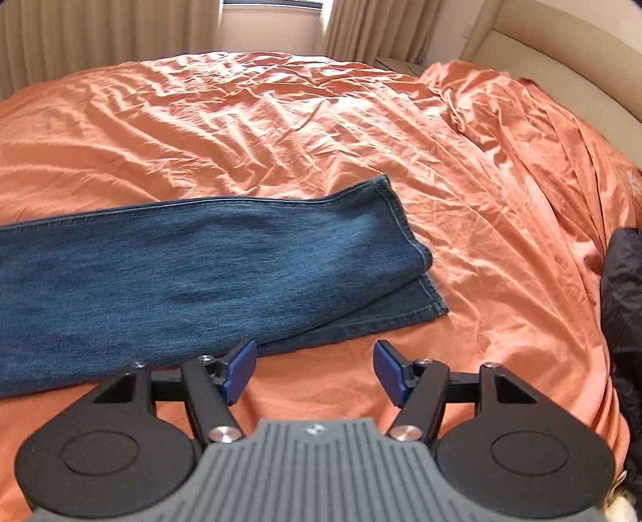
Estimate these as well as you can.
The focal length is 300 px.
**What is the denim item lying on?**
A bed with a wrinkled orange cover

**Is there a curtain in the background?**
Yes, there are curtains at the back of the room.

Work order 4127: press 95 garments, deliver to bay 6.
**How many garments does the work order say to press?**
95 garments

**Now determine: the point at (486, 76) or the point at (388, 22), which is farther from the camera? Answer in JSON.**
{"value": "point at (388, 22)"}

**Estimate how far from the lens the bed sheet @ (278, 131) is. In cm, please. No need to be exact. Answer in JSON.**
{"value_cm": 53}

**Is the pants @ (188, 258) more remote from the camera than the point at (323, 181)? Answer in JSON.**
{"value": false}

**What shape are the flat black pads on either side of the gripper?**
They are round, with a smaller circle marked in the middle.

